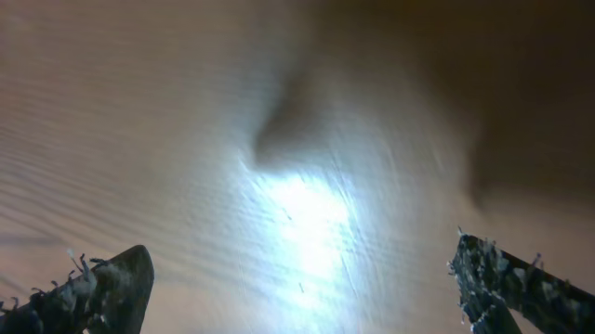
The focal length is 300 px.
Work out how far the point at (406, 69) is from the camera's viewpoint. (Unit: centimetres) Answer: 10.3 cm
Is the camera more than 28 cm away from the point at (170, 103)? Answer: no
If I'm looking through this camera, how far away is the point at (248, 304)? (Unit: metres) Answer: 0.165 m
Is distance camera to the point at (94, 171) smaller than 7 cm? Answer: no
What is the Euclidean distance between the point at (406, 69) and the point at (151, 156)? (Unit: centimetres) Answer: 12.0 cm
